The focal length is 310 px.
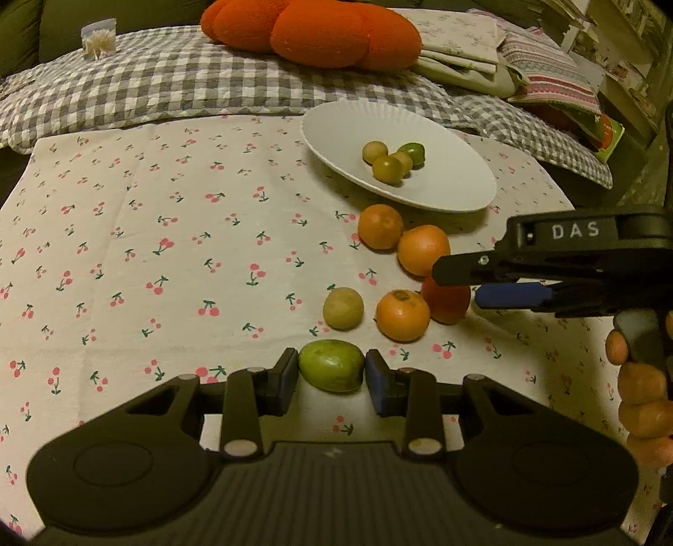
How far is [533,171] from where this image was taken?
0.423 m

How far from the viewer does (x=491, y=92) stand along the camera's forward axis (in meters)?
0.525

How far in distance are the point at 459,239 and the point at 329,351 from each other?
193mm

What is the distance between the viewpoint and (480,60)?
18.84 inches

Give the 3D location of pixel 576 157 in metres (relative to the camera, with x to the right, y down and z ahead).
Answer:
(0.590, -0.303, 0.539)

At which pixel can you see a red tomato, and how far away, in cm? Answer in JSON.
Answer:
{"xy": [446, 303], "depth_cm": 20.3}

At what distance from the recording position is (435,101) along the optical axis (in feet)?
1.402

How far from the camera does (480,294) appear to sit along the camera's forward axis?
210 mm

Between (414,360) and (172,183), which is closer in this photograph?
(414,360)

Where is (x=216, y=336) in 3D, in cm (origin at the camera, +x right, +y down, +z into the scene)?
(-7.1, 3.3, 18.1)

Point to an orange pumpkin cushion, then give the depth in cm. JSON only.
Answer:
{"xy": [319, 30], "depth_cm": 29.7}

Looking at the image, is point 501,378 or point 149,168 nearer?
point 501,378

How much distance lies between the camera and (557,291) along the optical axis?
17.3 cm

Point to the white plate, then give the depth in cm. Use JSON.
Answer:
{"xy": [445, 189], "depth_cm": 30.7}

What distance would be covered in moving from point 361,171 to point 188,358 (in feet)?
0.760

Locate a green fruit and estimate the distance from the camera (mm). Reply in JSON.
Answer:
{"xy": [332, 364], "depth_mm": 144}

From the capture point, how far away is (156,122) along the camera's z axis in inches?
12.09

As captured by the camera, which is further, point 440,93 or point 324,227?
point 440,93

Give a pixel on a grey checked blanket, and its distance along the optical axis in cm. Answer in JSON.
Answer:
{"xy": [147, 84], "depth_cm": 28.7}

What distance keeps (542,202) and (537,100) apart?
356mm

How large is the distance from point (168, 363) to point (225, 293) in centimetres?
6.1

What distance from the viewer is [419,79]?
18.38 inches

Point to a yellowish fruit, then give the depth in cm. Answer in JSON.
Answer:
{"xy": [343, 307], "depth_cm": 18.8}
